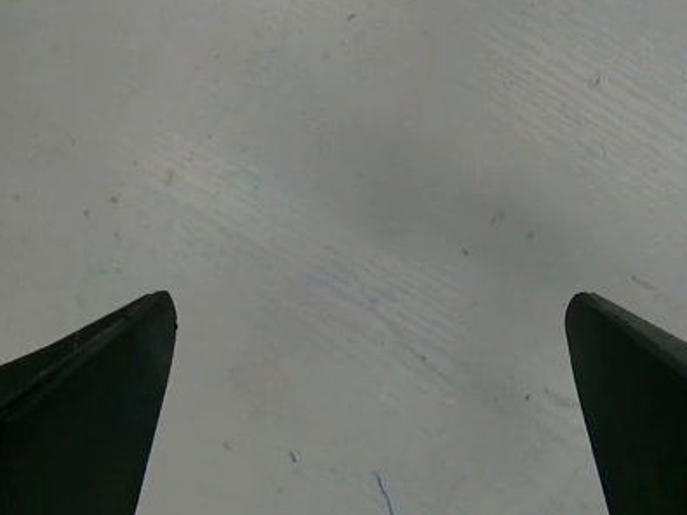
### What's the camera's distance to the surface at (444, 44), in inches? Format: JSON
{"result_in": 10.6}

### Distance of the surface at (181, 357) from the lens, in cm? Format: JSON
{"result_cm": 31.7}

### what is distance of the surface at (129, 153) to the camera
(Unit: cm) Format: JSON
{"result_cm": 30.7}

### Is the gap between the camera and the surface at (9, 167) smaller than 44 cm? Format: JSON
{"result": true}

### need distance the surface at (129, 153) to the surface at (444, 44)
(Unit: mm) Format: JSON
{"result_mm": 146}

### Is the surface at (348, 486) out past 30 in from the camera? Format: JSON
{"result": false}

